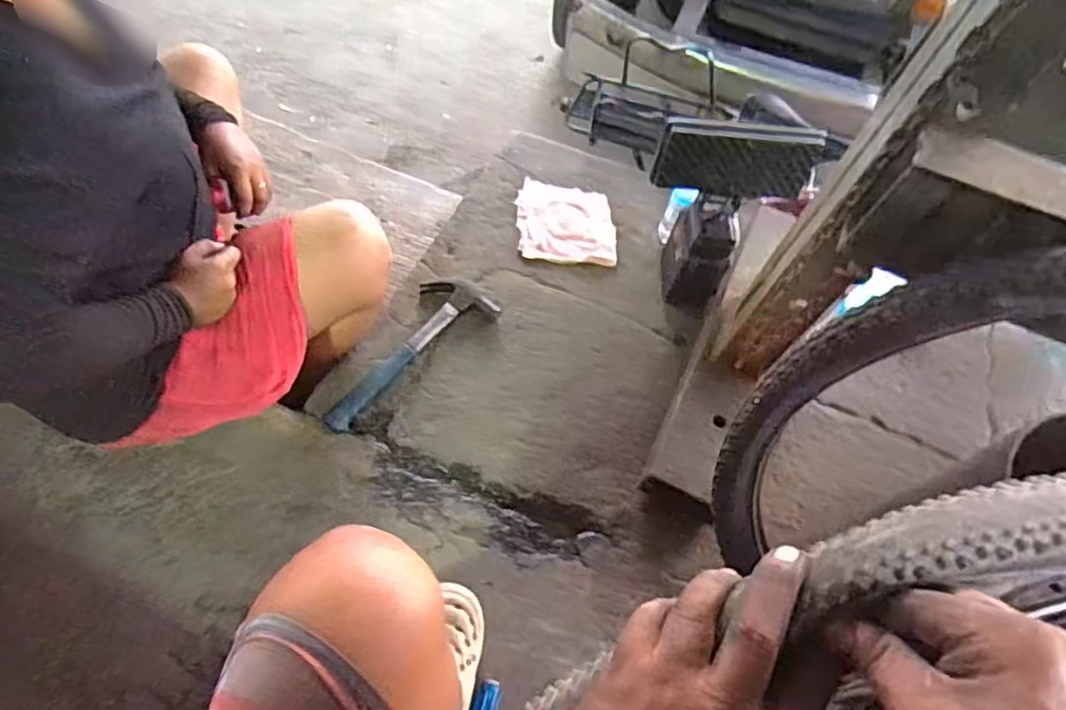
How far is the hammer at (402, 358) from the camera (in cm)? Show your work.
Edges: (322, 422), (488, 296)
True size parallel to the image plane ≈ 33.2 cm
Size in the image = √((488 - 322)² + (422 - 296)²) = 208 px
Focal length ≈ 660 px
Distance = focal length · true size / size in the image = 660 · 33.2 / 208 = 105.3 cm
